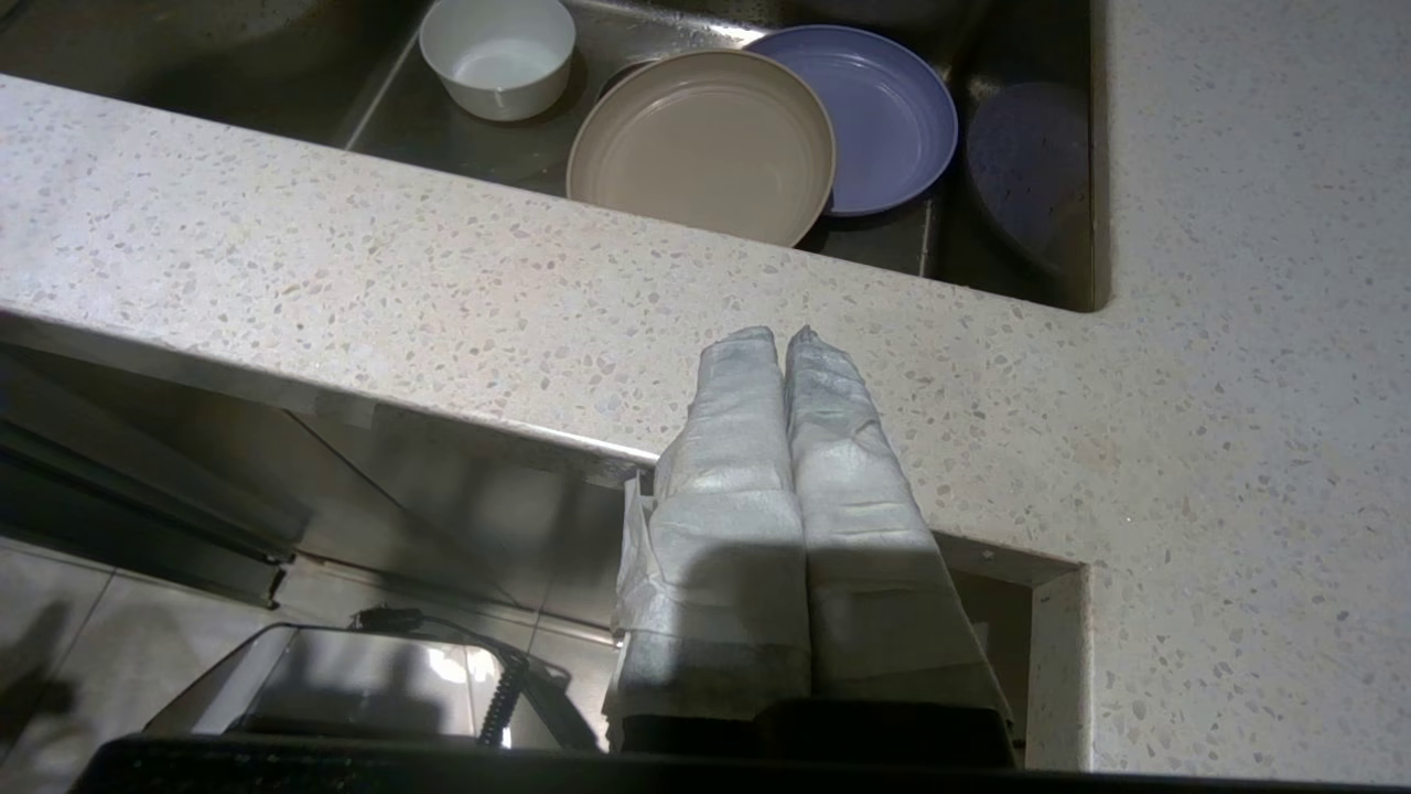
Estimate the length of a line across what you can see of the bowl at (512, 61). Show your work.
Real size ~ 10.9 cm
Endpoints: (427, 61), (571, 61)
Apparent size = 571 - 427 = 144 px
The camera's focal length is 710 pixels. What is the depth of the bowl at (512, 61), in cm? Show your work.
Distance from the camera = focal length * real size / apparent size = 710 * 10.9 / 144 = 53.7 cm
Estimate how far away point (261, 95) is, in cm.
45.8
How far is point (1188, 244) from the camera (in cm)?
28.0
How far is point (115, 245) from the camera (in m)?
0.26
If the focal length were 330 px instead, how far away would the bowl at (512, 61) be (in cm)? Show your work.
Distance from the camera = focal length * real size / apparent size = 330 * 10.9 / 144 = 25.0 cm
